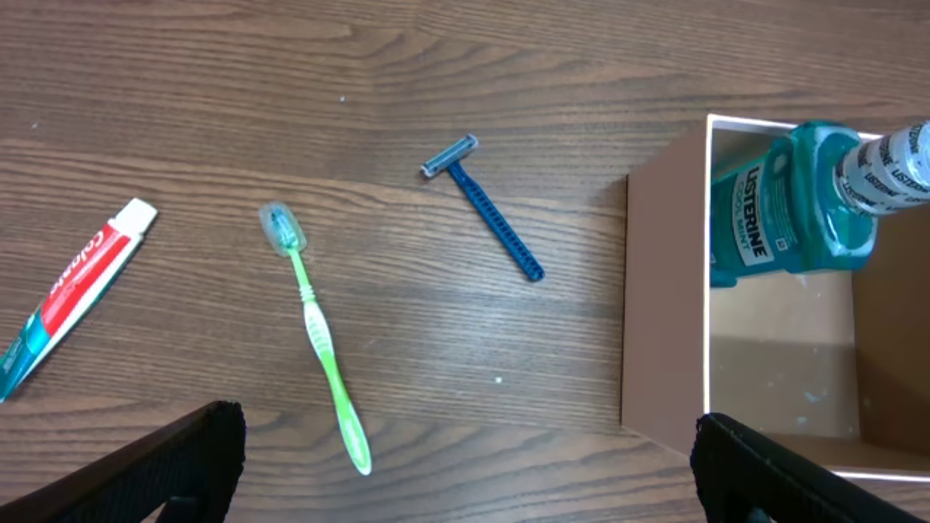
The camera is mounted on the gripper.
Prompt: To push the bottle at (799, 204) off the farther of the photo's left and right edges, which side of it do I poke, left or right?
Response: right

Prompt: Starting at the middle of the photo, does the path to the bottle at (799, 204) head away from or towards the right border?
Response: towards

